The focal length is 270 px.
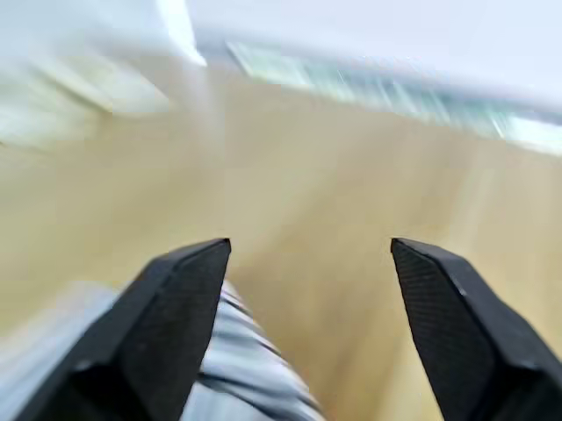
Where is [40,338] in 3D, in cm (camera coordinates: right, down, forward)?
(-15.0, 7.0, 16.3)

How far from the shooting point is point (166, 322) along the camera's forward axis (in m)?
0.062

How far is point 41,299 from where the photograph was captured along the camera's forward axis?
0.591ft

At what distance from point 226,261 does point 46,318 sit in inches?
6.19

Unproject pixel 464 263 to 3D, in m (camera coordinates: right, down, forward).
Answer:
(0.046, 0.010, 0.068)

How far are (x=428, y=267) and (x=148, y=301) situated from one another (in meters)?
0.070

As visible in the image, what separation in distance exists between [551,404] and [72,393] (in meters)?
0.082

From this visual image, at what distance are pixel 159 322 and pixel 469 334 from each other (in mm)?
68

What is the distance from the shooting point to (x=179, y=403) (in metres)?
0.069

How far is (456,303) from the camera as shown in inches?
2.40

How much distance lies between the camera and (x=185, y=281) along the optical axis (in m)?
0.070

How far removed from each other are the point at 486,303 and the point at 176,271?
71 mm

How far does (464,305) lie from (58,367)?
81 millimetres

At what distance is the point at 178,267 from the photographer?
2.65 inches

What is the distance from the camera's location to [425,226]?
0.830 ft

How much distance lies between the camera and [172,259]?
0.070 meters

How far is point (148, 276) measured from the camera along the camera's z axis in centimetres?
6.4

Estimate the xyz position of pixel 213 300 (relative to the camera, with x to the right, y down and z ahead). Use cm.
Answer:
(-2.3, 2.5, 9.0)
